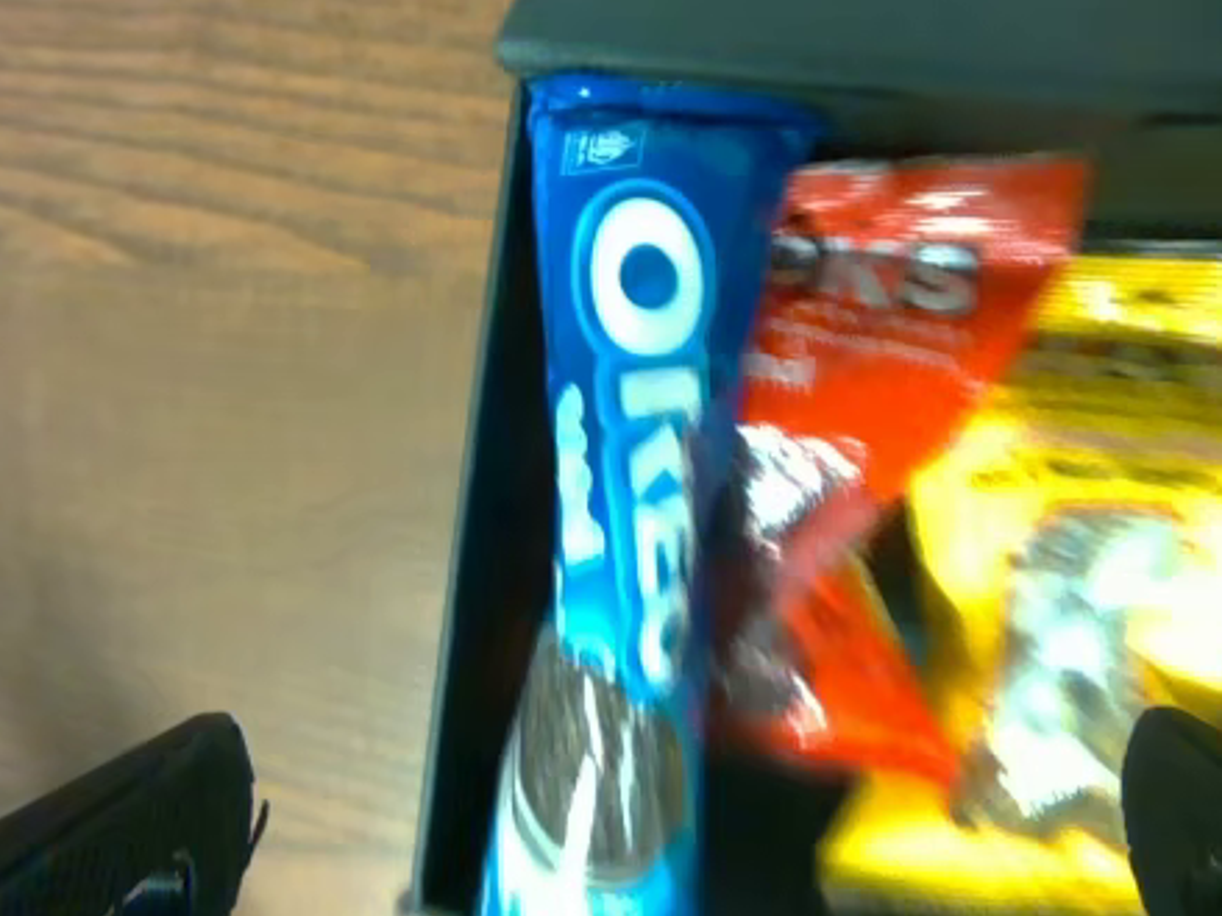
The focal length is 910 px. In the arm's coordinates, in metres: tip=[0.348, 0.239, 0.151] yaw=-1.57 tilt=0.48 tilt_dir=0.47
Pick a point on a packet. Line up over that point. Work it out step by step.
Packet: at (1137, 508)
Where the gripper would land: (783, 613)
Gap right in the picture ~ 0.072 m
Gap up in the picture ~ 0.022 m
Picture right, in the arm's axes = (cos(yaw), sin(yaw)) = (cos(-1.57), sin(-1.57)) = (0.001, -1.000)
Picture up, in the arm's axes = (-sin(yaw), cos(yaw)) = (1.000, 0.001)
Move = gap right * picture right + gap up * picture up = 0.072 * (0.001, -1.000) + 0.022 * (1.000, 0.001) = (0.022, -0.072) m
Target = tip + move = (0.348, 0.239) + (0.022, -0.072) = (0.370, 0.167) m
Distance to move = sqrt(0.022**2 + (-0.072)**2) = 0.075 m
Lined up already (within 0.02 m)? 0.075 >= 0.02, so no
